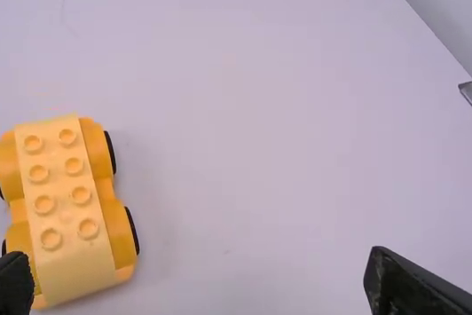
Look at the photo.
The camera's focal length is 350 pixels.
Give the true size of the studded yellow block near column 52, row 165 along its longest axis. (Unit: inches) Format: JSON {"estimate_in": 3}
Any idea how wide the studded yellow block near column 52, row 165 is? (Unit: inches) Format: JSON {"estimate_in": 2}
